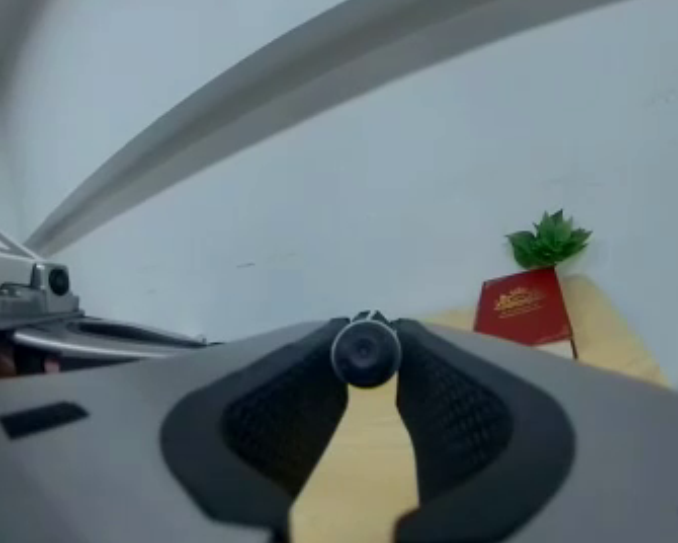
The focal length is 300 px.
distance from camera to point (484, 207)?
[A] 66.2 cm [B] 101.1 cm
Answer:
[A] 66.2 cm
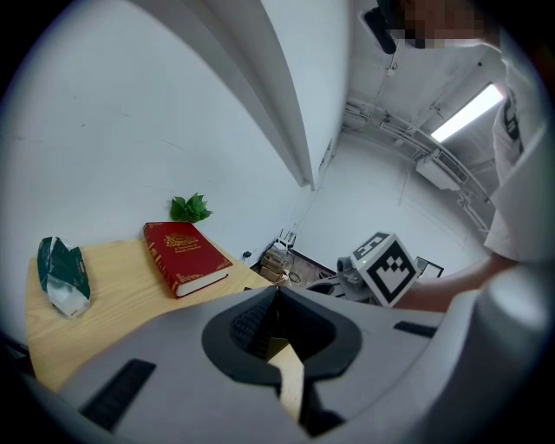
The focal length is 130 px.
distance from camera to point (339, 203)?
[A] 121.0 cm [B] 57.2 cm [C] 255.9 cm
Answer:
[C] 255.9 cm
